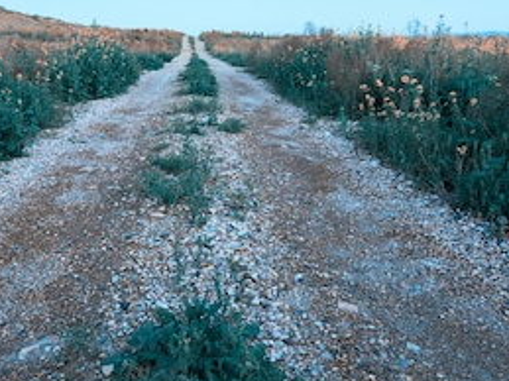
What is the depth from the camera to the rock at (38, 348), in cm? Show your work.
Edges: (17, 360), (60, 340)
Physical span across the view ≈ 30.6 cm
Span in pixels = sqrt((60 - 17)^2 + (360 - 340)^2) = 47 px
Focal length ≈ 540 px
Depth = focal length * physical span / span in pixels = 540 * 30.6 / 47 = 351.6 cm
